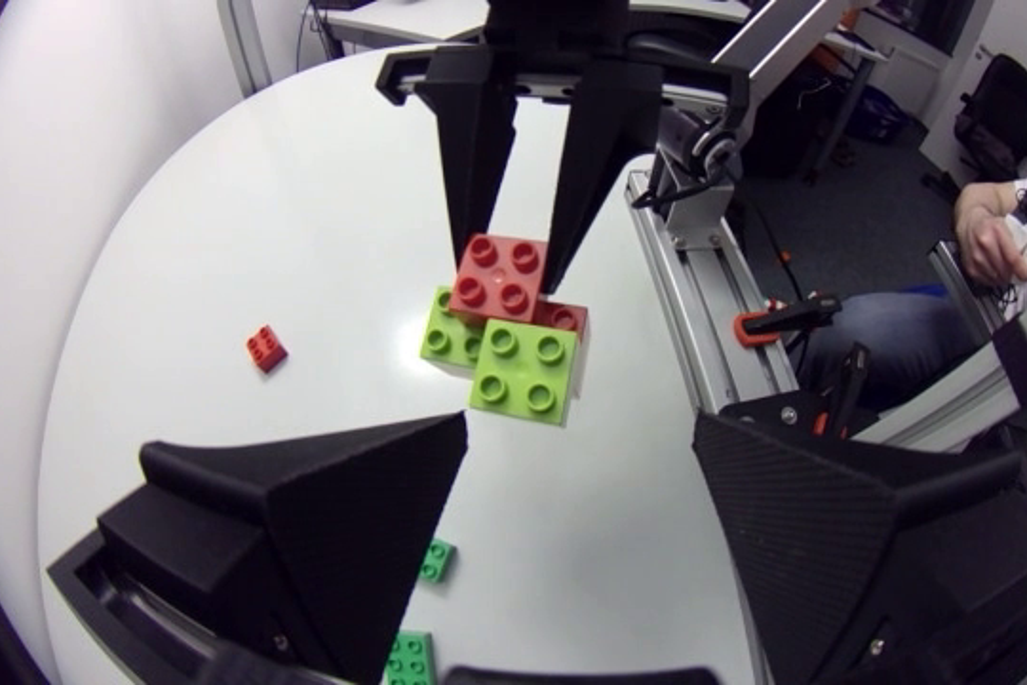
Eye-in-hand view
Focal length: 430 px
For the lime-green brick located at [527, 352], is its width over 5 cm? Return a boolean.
false
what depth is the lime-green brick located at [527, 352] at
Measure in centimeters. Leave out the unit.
14.1
